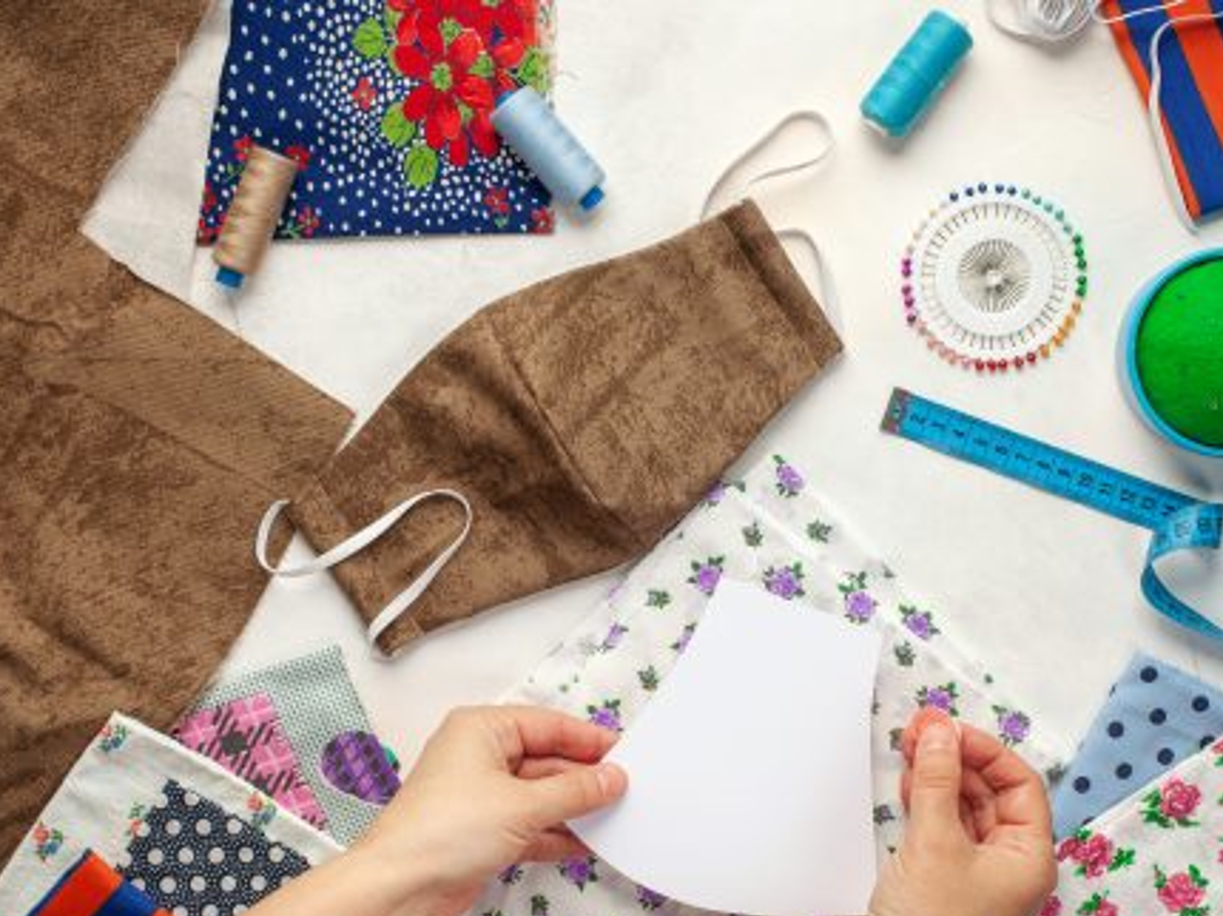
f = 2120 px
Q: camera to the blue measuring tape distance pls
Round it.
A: About 80 cm
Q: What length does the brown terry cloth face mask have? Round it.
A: About 22 cm
